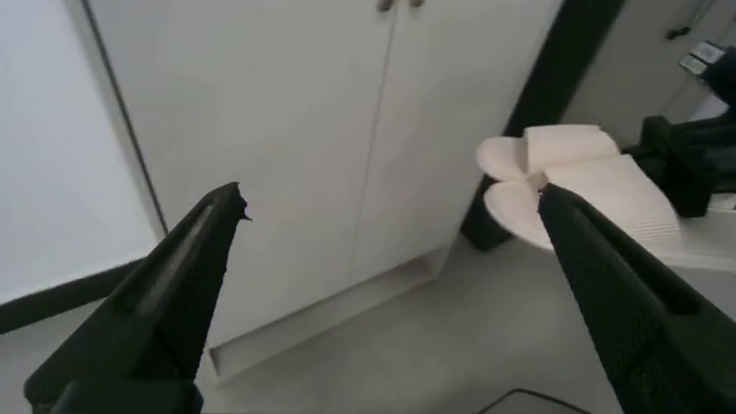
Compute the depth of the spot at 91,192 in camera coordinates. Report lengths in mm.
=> approx. 436 mm
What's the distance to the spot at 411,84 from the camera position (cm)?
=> approx. 32.3 cm
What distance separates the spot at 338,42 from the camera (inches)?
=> approx. 10.0 in
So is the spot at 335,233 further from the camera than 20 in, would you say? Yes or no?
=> no
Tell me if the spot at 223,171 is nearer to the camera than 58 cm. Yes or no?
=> yes
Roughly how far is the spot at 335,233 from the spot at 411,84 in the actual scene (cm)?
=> approx. 15.5 cm
